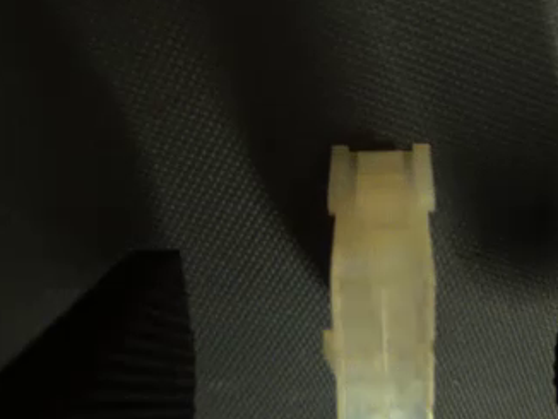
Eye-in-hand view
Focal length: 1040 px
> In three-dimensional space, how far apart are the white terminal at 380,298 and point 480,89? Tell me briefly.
approx 3 cm
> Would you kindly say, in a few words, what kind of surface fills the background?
Dark woven fabric
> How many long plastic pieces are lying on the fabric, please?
There is one long plastic piece.
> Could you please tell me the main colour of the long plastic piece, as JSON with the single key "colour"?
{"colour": "cream"}
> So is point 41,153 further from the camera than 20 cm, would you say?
No
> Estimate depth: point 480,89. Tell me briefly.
13 cm or so.
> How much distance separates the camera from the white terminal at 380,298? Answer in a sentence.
The white terminal at 380,298 sits about 12 cm away.
